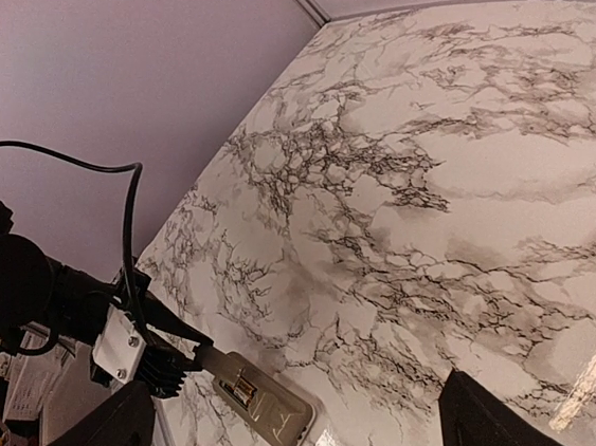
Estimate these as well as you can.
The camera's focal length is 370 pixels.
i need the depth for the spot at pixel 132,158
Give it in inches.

28.2in

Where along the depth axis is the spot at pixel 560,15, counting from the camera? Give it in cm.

29.7cm

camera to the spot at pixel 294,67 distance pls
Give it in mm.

712mm

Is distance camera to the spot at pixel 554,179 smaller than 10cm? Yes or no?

no

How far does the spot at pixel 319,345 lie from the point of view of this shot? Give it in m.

0.313m

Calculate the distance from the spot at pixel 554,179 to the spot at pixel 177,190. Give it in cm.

72.5cm

